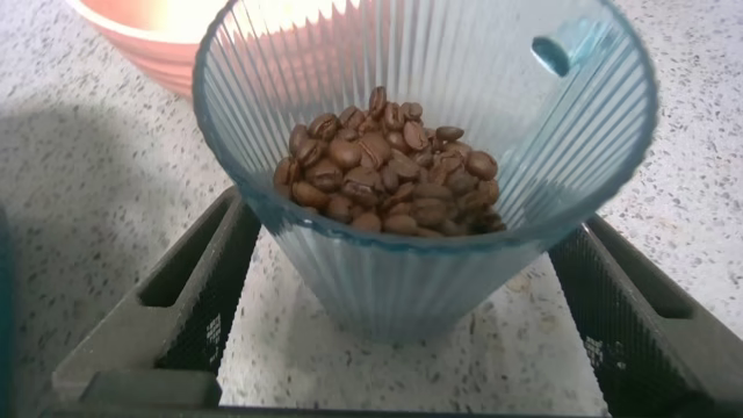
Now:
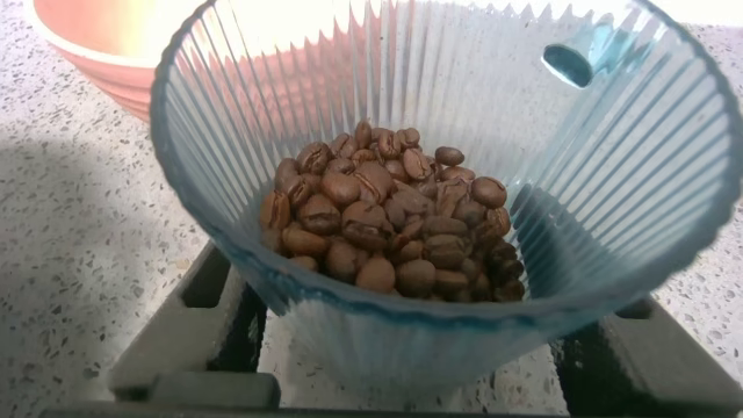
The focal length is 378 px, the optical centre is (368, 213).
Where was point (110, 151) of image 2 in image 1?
[135, 115]
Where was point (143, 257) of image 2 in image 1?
[168, 213]
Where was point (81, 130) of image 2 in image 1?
[108, 95]
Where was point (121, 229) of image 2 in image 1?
[148, 187]
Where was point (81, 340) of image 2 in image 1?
[119, 282]
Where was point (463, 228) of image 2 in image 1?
[448, 193]
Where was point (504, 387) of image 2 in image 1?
[482, 333]
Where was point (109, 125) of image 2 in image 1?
[133, 91]
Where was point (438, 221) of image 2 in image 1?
[427, 187]
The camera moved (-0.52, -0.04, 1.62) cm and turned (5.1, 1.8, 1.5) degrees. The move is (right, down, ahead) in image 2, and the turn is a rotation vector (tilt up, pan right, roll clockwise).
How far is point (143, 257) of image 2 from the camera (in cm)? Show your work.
In image 1: (168, 213)
Lens distortion: small
Without the rotation = (168, 213) rotated by (-5.1, -1.8, -1.5) degrees = (152, 253)
Parallax in x = 152 - 143 = 9 px, too small to triangulate
Depth by eye ~ 15.9 cm
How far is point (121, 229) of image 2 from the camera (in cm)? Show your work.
In image 1: (148, 187)
Lens distortion: small
Without the rotation = (148, 187) rotated by (-5.1, -1.8, -1.5) degrees = (132, 227)
Parallax in x = 132 - 121 = 11 px
Pixels from centre = 132 - 368 = -236 px
Depth = (focal length * move right - pixels from centre * move ahead) / parallax = (378 * (-0.52) - (-236) * 1.62) / 11 = (-196.56 - (-382.32)) / 11 = 185.76 / 11 = 16.9 cm
